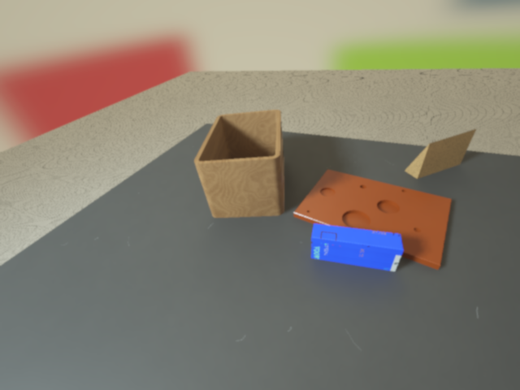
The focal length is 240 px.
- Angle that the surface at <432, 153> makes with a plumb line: 0°
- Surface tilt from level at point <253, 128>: 90°
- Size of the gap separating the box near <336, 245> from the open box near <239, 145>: 7.5 cm
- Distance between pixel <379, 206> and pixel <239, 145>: 28.7 cm
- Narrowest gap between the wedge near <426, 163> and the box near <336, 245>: 18.0 cm
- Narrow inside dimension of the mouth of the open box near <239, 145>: 10.8 cm
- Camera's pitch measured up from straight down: 51°
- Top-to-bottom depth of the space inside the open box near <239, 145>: 9.8 cm
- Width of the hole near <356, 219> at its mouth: 3.8 cm
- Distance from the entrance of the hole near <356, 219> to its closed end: 0.6 cm
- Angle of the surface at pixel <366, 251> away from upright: 0°
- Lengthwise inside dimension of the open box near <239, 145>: 16.3 cm
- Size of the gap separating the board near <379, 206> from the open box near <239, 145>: 1.9 cm
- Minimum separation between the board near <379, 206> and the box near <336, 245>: 0.4 cm
